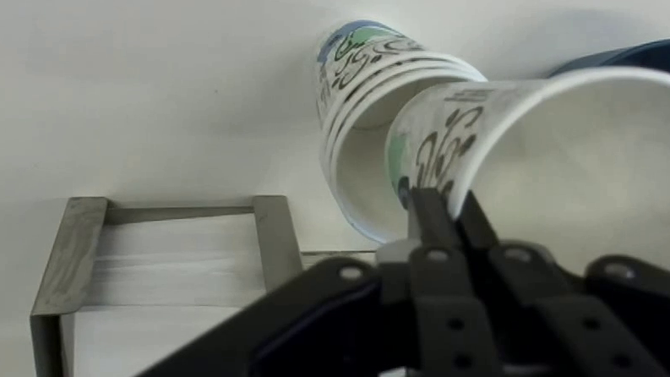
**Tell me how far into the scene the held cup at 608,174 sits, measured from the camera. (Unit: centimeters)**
around 19.7 cm

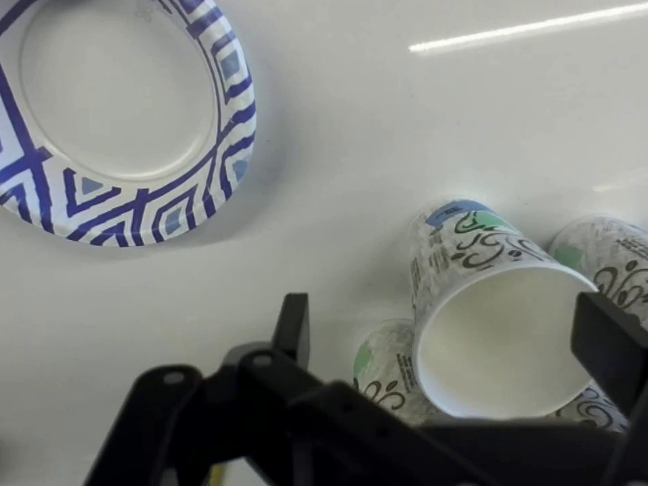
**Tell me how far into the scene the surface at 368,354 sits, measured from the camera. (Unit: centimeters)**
around 31.5 cm

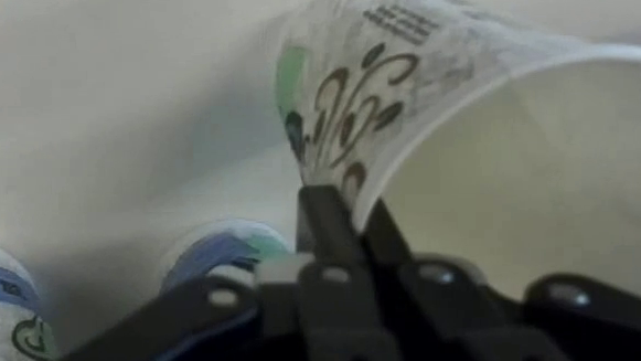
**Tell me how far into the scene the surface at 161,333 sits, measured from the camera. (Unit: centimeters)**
around 10.9 cm

